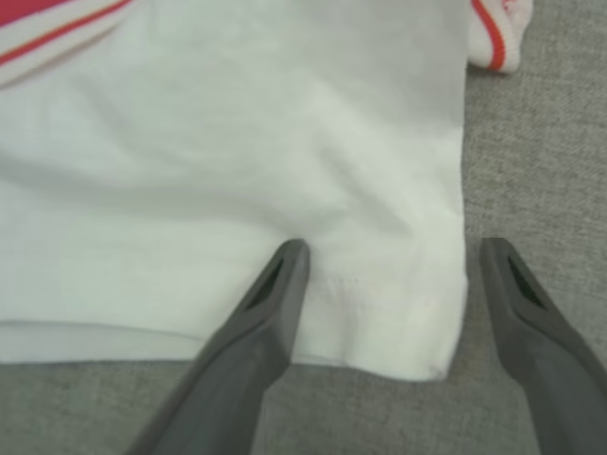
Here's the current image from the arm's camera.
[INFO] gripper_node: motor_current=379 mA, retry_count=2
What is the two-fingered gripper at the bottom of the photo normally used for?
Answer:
Grasping and picking things up
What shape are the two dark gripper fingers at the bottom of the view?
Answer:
They are long and taper toward narrow, rounded tips.
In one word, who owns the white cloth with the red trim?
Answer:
Unknown
How long would a straight line from the spot at 210,163 to the spot at 231,375 be? Round it.
Answer:
5 cm
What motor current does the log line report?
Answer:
The log line reports a motor current of 379 mA.
what is distance of the spot at 210,163 to the camera
Round it.
Answer:
10 cm
